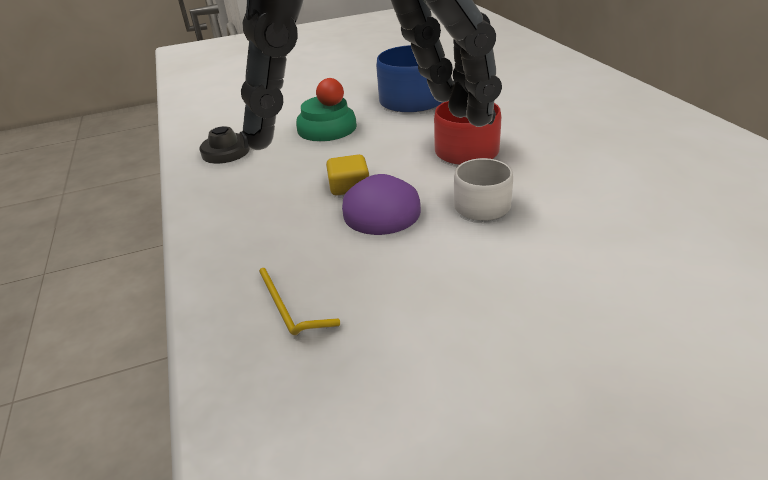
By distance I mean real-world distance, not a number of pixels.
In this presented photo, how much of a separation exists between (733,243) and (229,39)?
3.966 feet

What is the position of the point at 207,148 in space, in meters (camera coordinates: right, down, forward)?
(-0.274, -0.142, 0.854)

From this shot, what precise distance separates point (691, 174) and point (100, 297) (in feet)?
5.874

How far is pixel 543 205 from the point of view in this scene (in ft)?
2.279

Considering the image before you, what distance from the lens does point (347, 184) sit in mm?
734

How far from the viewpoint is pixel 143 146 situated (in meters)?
2.784

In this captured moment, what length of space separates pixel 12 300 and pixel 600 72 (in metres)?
1.943

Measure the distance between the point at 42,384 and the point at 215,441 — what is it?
4.628ft

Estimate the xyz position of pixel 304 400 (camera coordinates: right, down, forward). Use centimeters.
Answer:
(-6.9, 14.0, 47.9)

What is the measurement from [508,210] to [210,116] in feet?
1.955

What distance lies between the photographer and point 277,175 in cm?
80.5

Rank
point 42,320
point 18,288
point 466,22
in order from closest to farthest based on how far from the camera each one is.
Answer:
point 466,22
point 42,320
point 18,288

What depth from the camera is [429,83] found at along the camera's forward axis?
0.336 meters

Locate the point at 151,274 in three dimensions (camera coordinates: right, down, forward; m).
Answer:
(-0.818, 0.121, 1.936)

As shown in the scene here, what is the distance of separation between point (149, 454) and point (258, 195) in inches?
36.70

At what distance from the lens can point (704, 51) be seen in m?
2.051

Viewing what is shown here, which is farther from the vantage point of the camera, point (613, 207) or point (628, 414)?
point (613, 207)

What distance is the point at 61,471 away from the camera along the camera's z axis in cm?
133.8

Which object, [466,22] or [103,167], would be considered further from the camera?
[103,167]

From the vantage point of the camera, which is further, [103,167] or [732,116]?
[103,167]

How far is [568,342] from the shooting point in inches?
20.12

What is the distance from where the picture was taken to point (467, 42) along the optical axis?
0.271m

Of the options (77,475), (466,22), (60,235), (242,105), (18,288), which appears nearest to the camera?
(466,22)
